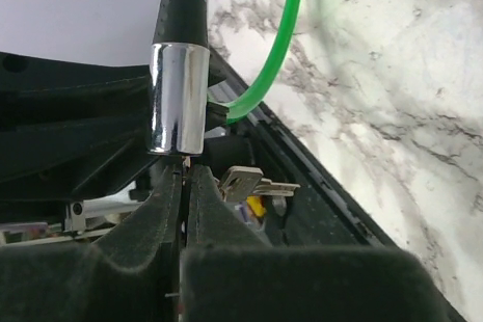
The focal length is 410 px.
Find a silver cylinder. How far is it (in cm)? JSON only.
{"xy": [179, 65], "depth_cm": 14.1}
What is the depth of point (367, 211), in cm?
30.6
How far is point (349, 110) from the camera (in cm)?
31.3
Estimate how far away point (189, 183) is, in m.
0.123
